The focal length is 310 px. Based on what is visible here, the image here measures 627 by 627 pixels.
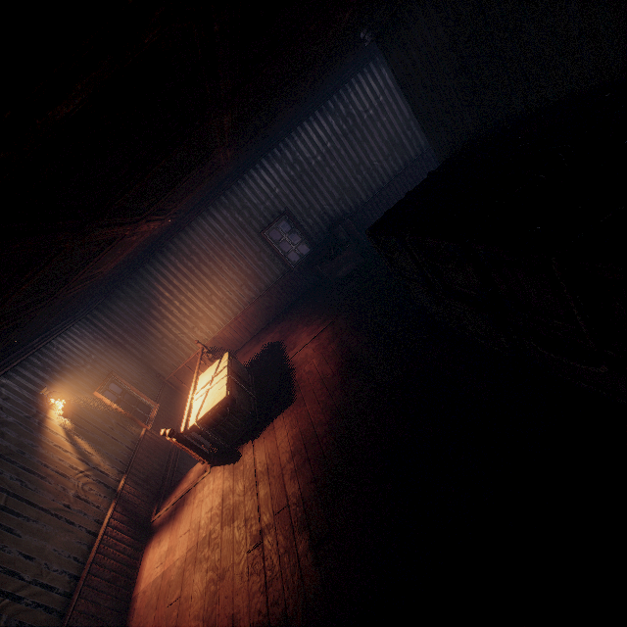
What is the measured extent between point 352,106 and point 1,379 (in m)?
10.4

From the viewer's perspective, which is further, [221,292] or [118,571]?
[221,292]

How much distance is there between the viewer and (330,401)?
528 cm

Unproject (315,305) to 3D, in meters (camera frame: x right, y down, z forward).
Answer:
(0.07, -0.23, 8.76)

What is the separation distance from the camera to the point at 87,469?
19.3 feet

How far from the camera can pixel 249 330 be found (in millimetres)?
10188

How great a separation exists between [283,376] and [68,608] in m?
4.61

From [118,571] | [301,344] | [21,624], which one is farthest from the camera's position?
[301,344]

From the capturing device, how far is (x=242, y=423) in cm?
625

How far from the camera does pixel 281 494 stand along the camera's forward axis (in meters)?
4.48

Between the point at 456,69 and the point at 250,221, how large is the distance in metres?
6.25

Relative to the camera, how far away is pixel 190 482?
6414 millimetres

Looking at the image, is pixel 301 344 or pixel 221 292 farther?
pixel 221 292

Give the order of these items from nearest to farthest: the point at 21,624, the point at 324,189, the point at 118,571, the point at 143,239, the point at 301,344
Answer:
the point at 21,624
the point at 118,571
the point at 143,239
the point at 301,344
the point at 324,189

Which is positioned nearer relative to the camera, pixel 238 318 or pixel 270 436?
pixel 270 436

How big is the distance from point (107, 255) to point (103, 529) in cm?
460

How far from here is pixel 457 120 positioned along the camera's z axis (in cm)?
497

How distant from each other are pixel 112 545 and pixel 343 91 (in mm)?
11489

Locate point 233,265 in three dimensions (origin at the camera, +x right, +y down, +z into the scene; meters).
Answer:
(-2.42, -1.47, 9.49)

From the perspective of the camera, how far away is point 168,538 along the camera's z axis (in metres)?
5.41

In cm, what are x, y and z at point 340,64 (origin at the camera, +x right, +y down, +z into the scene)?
(55, -506, 636)

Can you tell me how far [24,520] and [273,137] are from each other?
30.8 ft

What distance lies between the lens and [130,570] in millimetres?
5199
